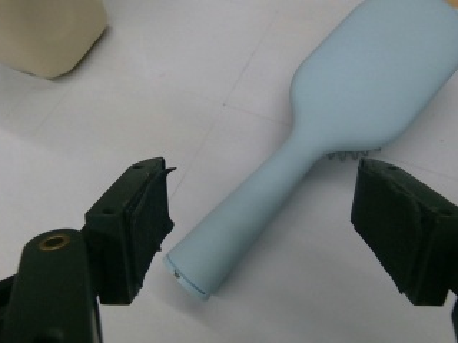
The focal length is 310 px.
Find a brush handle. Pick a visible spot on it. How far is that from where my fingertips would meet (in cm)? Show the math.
Where the fingertips would meet: pixel (259, 195), depth ≈ 11.2 cm
Brush handle: pixel (201, 260), depth ≈ 14.5 cm
Ahead = object depth − fingertip depth = 14.5 − 11.2 = 3.3 cm
Right of the fingertips ≈ -2.5 cm
Down from the fingertips ≈ 3.3 cm
Total distance = √(ahead² + right² + down²) = √(3.3² + (-2.5)² + 3.3²) = 5.3 cm
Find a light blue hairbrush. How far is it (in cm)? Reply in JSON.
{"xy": [369, 77], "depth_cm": 17.0}
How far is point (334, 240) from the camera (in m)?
0.17
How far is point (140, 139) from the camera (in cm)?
21.3
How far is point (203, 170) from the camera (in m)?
0.20
